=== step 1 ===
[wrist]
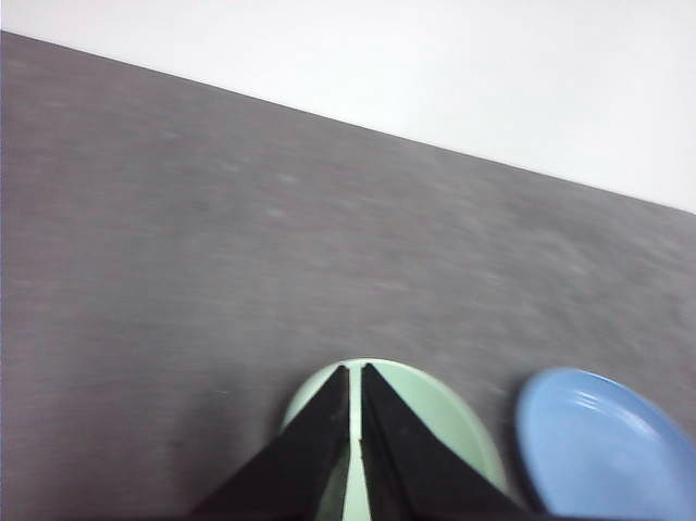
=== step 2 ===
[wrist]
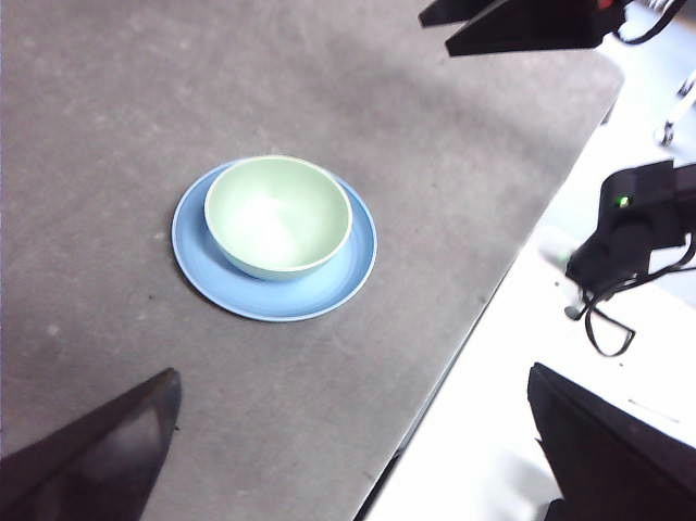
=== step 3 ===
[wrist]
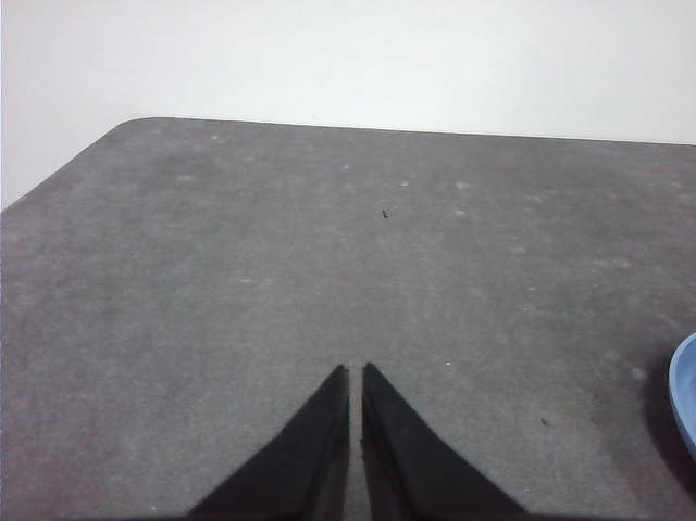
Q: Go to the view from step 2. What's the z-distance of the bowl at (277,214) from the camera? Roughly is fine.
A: approximately 52 centimeters
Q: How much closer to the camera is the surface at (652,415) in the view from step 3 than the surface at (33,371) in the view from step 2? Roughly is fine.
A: 11 centimeters
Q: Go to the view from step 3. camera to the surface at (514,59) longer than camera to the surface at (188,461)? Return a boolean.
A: true
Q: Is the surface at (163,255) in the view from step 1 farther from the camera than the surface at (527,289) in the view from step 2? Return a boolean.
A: false
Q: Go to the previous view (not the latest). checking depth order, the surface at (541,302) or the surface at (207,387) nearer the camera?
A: the surface at (207,387)
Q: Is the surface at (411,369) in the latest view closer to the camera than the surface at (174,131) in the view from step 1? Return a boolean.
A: true
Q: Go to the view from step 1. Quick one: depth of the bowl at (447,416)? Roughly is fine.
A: approximately 34 centimeters
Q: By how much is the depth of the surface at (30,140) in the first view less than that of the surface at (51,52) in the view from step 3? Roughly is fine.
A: 19 centimeters
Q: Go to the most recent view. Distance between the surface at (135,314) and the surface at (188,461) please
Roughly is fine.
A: approximately 13 centimeters
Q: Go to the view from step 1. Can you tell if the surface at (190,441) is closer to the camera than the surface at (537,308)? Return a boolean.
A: true
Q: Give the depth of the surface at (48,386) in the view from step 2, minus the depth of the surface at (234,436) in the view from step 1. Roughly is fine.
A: 7 centimeters
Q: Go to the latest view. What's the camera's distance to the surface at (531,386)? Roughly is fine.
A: approximately 30 centimeters
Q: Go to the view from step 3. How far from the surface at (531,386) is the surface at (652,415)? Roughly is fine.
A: approximately 7 centimeters
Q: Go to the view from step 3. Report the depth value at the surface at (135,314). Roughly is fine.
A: approximately 33 centimeters
